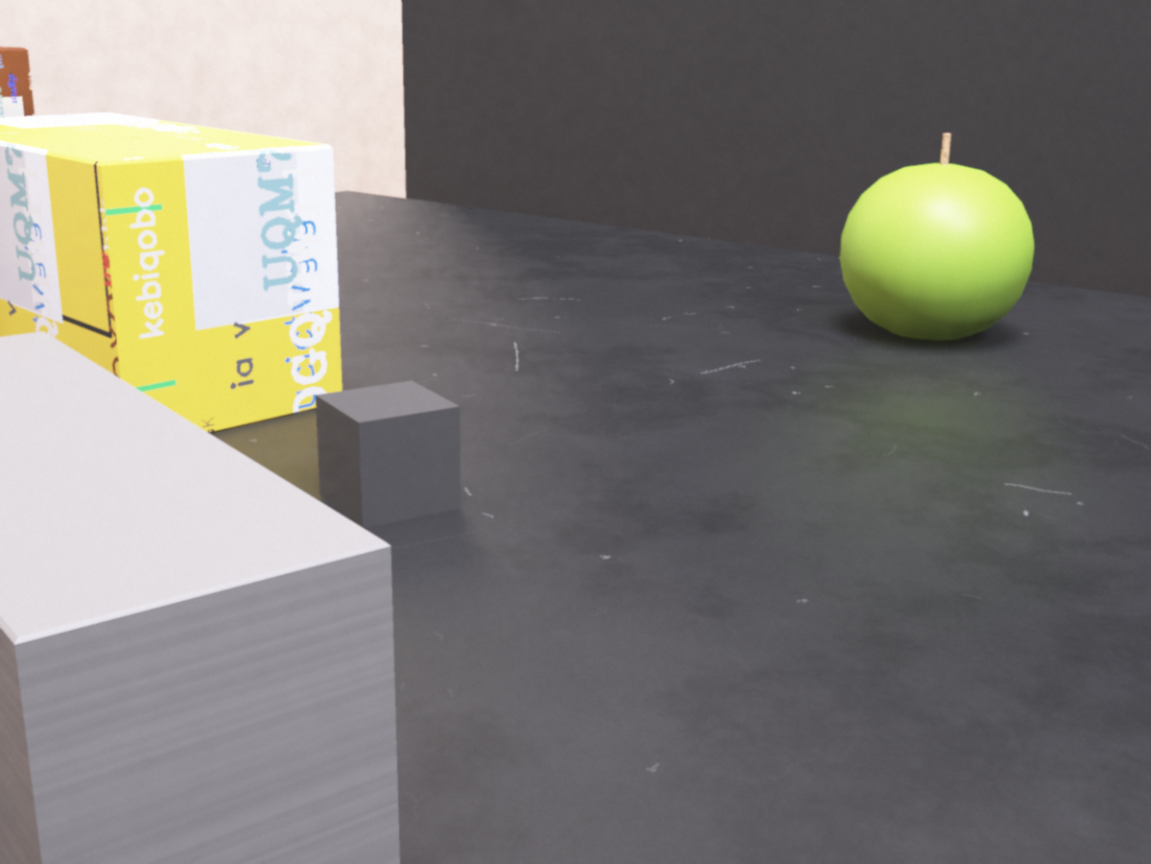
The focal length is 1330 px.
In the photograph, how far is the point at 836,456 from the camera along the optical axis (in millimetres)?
334

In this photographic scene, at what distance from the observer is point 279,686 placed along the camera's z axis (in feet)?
0.432

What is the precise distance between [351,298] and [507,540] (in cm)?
24.4

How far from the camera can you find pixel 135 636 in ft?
0.396

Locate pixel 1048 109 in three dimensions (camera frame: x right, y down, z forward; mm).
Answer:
(210, -143, 591)

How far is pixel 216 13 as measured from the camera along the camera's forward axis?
11.539 ft

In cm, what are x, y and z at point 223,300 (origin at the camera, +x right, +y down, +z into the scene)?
(-8.9, -3.3, 33.6)

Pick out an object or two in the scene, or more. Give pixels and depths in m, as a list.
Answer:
- block (388, 452): 0.282 m

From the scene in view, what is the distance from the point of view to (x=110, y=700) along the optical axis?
0.121 m

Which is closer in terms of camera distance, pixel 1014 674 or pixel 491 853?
pixel 491 853

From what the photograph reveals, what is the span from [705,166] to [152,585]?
1.992 feet

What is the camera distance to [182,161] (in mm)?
320

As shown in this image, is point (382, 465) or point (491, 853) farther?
point (382, 465)

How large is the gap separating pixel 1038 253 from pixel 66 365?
50.6 centimetres

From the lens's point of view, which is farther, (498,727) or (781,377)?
(781,377)

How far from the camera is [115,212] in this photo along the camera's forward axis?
0.311 m

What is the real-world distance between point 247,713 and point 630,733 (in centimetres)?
8.8

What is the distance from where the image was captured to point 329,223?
0.353 m
